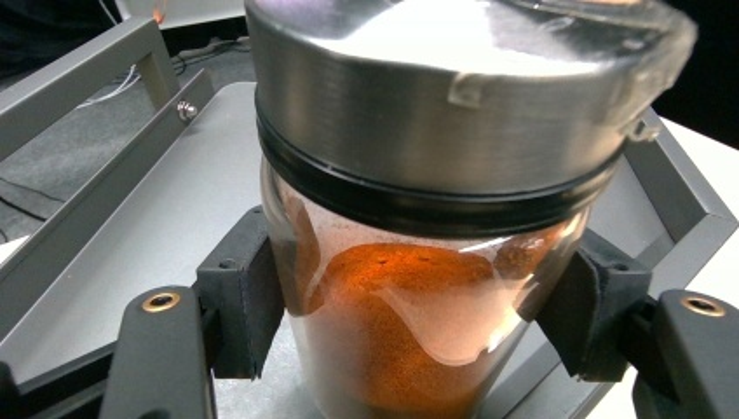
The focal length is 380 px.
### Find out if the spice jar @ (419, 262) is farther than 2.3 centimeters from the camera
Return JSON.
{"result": true}

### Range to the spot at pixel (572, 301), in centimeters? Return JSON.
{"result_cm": 7.9}

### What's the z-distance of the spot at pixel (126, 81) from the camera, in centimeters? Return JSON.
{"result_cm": 164.0}

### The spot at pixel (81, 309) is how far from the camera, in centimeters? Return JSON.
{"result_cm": 13.5}

